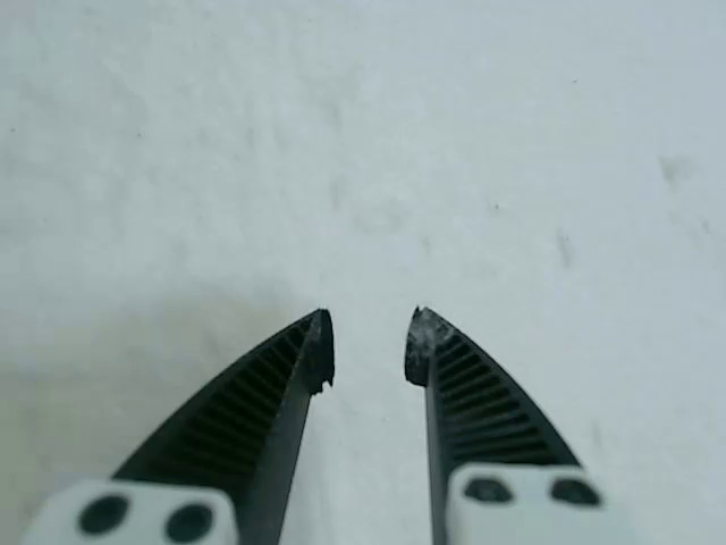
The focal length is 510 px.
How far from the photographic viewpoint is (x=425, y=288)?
0.191 metres

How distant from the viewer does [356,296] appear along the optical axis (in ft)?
0.593

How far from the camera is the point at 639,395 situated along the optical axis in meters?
0.213

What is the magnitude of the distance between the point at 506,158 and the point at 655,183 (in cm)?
8.0

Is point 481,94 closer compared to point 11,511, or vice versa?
point 11,511

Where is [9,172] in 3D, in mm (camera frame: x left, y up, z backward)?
(107, 29, -149)

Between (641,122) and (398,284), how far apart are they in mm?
154

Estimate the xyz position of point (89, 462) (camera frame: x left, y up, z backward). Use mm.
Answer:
(78, -51, -139)

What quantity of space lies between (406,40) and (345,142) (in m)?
0.056

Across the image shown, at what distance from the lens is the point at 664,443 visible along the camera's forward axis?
212 mm

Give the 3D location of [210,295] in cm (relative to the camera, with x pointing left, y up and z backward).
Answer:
(5.2, -0.7, -16.1)

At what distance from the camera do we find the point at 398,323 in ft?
0.606

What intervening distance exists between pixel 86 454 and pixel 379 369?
0.296 feet

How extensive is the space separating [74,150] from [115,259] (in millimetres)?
36

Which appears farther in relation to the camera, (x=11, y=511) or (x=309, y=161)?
(x=309, y=161)

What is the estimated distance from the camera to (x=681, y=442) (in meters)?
0.215

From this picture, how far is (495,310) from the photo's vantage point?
19.9cm

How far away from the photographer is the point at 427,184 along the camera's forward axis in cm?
19.9

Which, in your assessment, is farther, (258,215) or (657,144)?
(657,144)

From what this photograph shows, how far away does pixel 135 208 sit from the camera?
0.520 feet

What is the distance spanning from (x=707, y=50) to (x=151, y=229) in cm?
29.9
